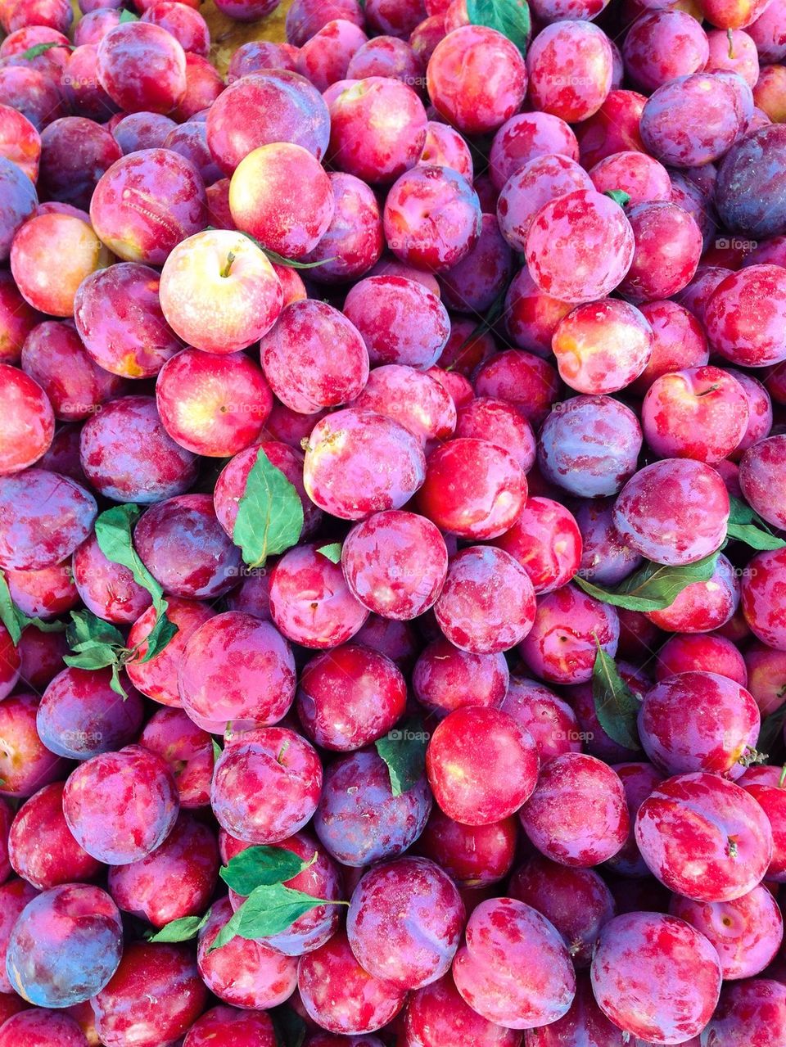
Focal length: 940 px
Q: How far is the green leaf @ (131,559) from where the picture was taken? Give it in meters. Tell me briefly.
A: 0.380 m.
Q: Which of these two is further from the camera: the glossy plum skin @ (398,931), the spot at (734,419)? Answer in a sentence.
A: The spot at (734,419) is farther.
Q: Please tell me the depth of the speckled plum @ (704,837) as seen from the camera. Give it in meters. Tell me briefly.
A: About 0.338 m from the camera.
